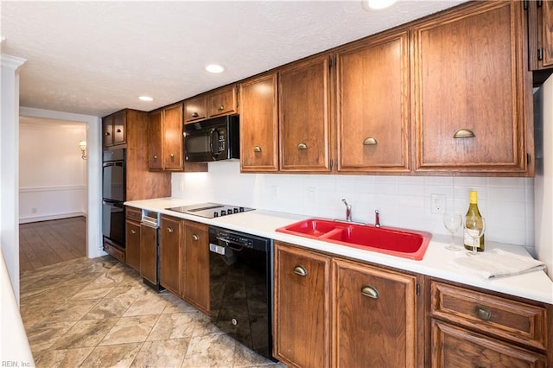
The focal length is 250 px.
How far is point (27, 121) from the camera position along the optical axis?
574 cm

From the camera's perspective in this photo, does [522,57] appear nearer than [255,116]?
Yes

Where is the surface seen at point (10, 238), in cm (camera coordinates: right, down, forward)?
(-194, 40, 185)

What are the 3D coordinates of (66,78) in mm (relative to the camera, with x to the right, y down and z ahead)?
(-1860, -940, 2250)

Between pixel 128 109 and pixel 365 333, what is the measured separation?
3608mm

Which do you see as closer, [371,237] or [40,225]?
[371,237]

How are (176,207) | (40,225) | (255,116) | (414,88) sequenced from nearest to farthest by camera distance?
1. (414,88)
2. (255,116)
3. (176,207)
4. (40,225)

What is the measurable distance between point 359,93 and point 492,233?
1.15 m

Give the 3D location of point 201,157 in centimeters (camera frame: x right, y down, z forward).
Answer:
(-79, -28, 266)

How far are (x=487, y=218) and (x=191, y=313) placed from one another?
2.49m

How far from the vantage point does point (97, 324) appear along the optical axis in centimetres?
226

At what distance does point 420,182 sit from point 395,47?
87 centimetres

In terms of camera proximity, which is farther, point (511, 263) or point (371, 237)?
point (371, 237)

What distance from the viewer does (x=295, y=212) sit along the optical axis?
7.77 feet

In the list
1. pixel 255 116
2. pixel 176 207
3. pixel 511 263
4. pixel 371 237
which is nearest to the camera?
pixel 511 263

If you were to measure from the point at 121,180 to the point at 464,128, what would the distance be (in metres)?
3.74

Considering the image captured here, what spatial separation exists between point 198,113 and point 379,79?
1.94 metres

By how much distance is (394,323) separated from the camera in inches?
48.5

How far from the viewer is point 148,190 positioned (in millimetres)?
3582

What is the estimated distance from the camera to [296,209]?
2.37 meters

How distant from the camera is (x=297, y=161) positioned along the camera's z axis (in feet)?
6.40

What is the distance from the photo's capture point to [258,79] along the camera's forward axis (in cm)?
217

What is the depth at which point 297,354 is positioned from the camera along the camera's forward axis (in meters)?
1.61
